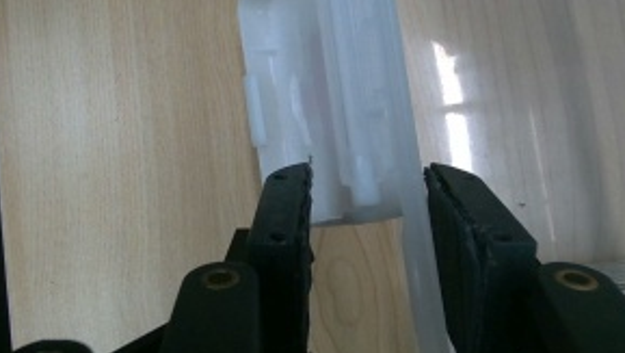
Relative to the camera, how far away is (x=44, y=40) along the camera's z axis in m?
0.192

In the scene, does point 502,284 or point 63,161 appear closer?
point 502,284

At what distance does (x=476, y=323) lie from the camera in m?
0.073

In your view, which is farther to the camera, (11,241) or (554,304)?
(11,241)

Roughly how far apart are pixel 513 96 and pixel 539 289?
0.126 meters

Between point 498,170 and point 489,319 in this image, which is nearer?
point 489,319

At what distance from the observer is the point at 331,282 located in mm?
176

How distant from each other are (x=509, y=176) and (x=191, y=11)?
0.455ft

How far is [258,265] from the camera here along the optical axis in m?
0.075

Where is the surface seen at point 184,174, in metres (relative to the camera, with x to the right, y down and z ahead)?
(-0.049, -0.001, 0.183)

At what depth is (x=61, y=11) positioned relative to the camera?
19.2cm

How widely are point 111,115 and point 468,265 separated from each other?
158 mm

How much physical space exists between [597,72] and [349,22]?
14.4cm

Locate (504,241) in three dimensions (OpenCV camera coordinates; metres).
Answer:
(0.030, 0.010, 0.071)

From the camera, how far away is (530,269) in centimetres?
7.0

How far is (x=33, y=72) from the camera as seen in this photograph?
0.627ft

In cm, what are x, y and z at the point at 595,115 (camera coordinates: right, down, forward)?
(10.6, -2.3, 17.1)

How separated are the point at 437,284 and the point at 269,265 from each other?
31 millimetres

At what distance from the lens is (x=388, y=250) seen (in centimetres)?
17.4

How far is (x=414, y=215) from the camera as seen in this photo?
0.079m
